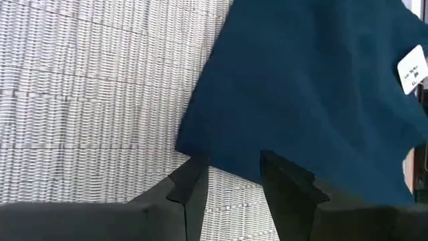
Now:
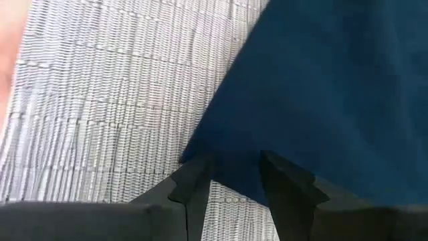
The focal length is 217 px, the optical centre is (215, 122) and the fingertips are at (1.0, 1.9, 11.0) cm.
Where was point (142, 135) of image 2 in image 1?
[96, 109]
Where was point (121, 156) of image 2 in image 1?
[72, 132]
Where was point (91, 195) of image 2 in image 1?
[38, 174]
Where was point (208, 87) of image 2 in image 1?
[166, 59]
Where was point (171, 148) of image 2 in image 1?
[128, 122]
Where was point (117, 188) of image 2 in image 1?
[69, 165]
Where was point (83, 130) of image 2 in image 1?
[23, 103]
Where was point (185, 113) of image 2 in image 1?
[142, 86]
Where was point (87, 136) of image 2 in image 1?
[28, 110]
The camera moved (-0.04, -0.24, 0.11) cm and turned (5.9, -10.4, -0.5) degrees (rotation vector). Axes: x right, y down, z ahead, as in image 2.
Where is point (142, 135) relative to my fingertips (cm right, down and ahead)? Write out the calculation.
In image 1: (96, 109)
Lens distortion: small
Without the rotation = (96, 109) rotated by (-5.9, 10.4, 0.5) degrees = (143, 131)
Disparity in y = 131 - 135 = -4 px, too small to triangulate
Depth ~ 10.8 cm
Right of the camera = (x - centre x) * depth / focal length = (142 - 215) * 10.8 / 217 = -3.6 cm
Down from the camera = (y - centre y) * depth / focal length = (135 - 122) * 10.8 / 217 = 0.6 cm
From the fingertips = (right, down, depth) - fingertips = (-3.6, 0.6, 10.8) - (1.0, 1.9, 11.0) = (-4.6, -1.3, -0.2) cm
Between the fingers? maybe
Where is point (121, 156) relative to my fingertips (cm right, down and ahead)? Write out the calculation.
In image 1: (72, 132)
Lens distortion: small
Without the rotation = (72, 132) rotated by (-5.9, 10.4, 0.5) degrees = (122, 152)
Disparity in y = 152 - 156 = -4 px, too small to triangulate
Depth ~ 10.3 cm
Right of the camera = (x - centre x) * depth / focal length = (121 - 215) * 10.3 / 217 = -4.5 cm
Down from the camera = (y - centre y) * depth / focal length = (156 - 122) * 10.3 / 217 = 1.6 cm
From the fingertips = (right, down, depth) - fingertips = (-4.5, 1.6, 10.3) - (1.0, 1.9, 11.0) = (-5.5, -0.3, -0.7) cm
Between the fingers? no
